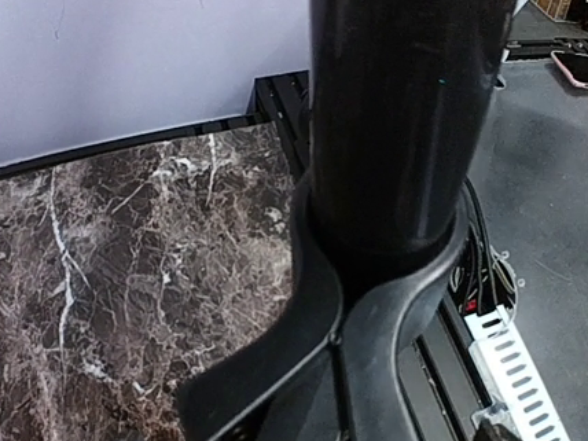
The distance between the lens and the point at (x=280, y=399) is 8.9 cm.
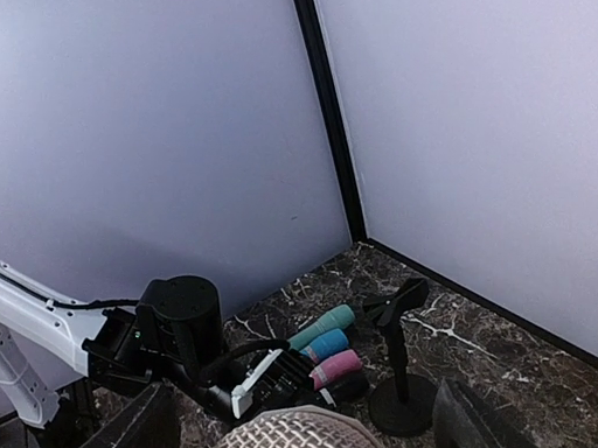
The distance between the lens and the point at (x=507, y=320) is 62.4 cm.
